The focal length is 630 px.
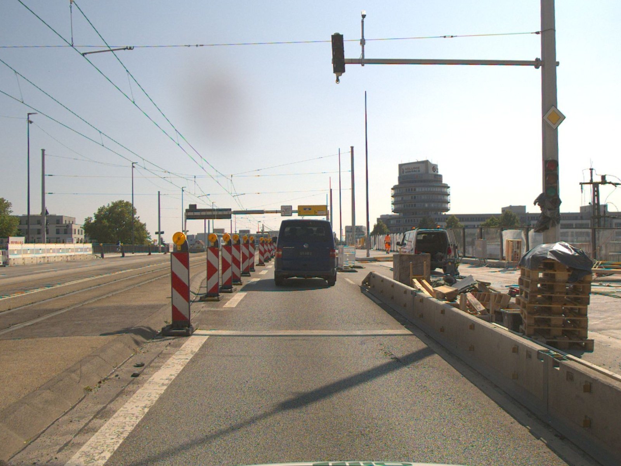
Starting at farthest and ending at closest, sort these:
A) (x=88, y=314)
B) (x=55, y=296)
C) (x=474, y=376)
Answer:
1. (x=55, y=296)
2. (x=88, y=314)
3. (x=474, y=376)

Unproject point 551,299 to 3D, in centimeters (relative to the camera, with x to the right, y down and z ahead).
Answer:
(350, 93, 902)

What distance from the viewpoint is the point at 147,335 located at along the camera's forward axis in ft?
30.1

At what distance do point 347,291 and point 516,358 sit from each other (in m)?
11.1

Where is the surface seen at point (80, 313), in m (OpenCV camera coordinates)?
(-4.07, 1.37, 11.26)

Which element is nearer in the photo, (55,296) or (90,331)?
(90,331)

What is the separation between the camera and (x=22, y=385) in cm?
580

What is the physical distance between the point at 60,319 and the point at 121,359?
375cm

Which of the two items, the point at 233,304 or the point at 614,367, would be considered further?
the point at 233,304

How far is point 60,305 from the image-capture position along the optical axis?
42.4 feet

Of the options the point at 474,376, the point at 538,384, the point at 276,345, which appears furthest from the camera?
the point at 276,345

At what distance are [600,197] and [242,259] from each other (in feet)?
102

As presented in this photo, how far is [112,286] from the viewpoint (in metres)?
18.0

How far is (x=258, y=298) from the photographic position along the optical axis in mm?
15261

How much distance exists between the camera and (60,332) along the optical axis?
29.4 ft

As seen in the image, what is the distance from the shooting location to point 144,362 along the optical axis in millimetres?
7505

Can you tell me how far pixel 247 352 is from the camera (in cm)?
826

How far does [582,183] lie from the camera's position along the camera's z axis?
44109 mm

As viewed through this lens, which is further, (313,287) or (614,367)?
(313,287)

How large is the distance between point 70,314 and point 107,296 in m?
3.81

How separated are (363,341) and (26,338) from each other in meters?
4.65

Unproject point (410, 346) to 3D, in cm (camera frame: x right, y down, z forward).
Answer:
(138, 150, 867)

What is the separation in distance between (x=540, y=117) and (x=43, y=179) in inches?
2090
